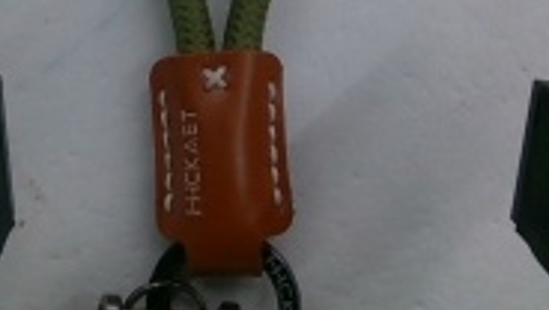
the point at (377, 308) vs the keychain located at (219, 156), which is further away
The point at (377, 308), it's more distant.
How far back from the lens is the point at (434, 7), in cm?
Roughly 13.6 cm.
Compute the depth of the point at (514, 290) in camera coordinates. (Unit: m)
0.138 m, roughly.
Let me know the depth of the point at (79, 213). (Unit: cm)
Depth: 12.2 cm.
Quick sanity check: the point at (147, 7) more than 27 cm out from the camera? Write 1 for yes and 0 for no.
0
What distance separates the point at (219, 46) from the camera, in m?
Around 0.128 m.
